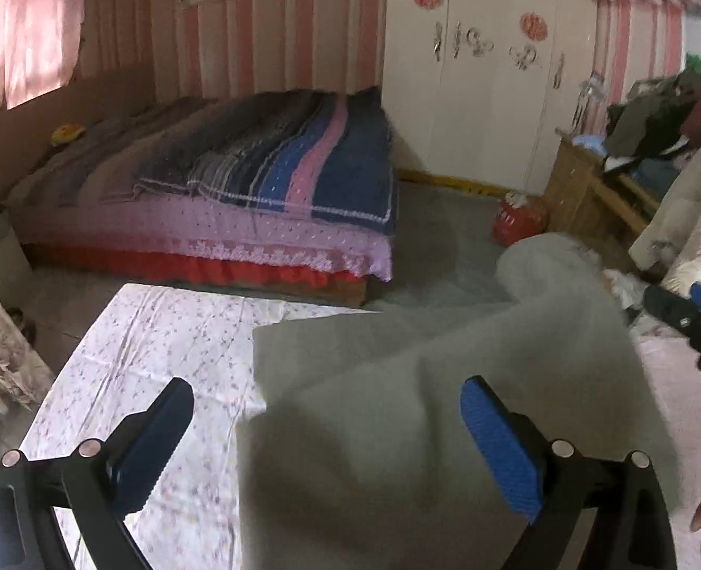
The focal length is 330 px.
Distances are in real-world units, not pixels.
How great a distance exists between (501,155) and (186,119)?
2194 millimetres

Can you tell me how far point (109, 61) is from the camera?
1.74 meters

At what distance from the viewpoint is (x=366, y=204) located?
0.98 metres

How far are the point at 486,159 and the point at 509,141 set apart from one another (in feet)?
0.81

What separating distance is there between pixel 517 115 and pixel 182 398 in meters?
2.55

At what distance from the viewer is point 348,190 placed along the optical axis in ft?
3.27

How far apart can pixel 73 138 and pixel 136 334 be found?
227.7 cm

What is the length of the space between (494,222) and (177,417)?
2229 mm

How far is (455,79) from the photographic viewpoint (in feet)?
5.99

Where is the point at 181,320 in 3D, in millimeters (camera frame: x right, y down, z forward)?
(-153, 32, 268)

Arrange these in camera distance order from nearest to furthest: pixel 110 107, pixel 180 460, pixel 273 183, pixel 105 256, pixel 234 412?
pixel 180 460
pixel 234 412
pixel 273 183
pixel 105 256
pixel 110 107

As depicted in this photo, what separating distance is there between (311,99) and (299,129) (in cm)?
96.6

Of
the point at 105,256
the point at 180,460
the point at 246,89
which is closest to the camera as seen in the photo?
the point at 180,460

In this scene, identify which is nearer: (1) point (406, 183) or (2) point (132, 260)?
(2) point (132, 260)

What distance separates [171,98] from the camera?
2480mm

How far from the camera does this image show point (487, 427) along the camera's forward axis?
9.0 cm

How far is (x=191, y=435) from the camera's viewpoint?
189 mm

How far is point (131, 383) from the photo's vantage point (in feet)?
0.69

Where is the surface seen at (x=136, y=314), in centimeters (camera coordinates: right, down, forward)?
(-20.6, 2.8, 26.6)

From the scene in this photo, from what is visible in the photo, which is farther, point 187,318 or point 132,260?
point 132,260

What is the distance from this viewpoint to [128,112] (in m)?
2.04

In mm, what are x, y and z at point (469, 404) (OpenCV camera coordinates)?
(43, 42, 106)

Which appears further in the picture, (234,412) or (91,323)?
(91,323)
